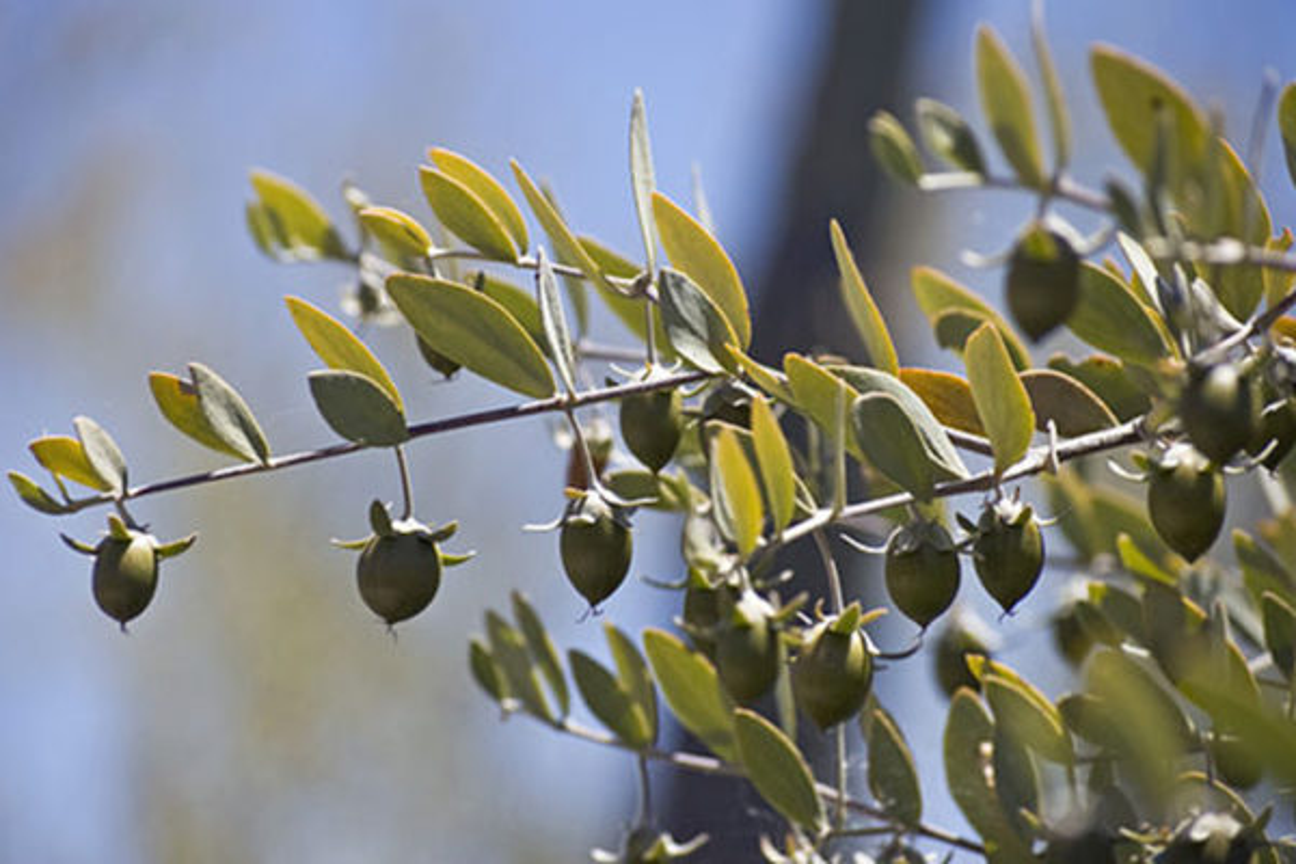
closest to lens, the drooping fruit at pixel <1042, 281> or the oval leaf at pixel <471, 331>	drooping fruit
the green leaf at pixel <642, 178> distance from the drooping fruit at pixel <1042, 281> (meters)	0.10
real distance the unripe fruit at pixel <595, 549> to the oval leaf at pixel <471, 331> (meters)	0.04
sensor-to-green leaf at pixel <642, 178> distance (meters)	0.43
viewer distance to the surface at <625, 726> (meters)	0.52
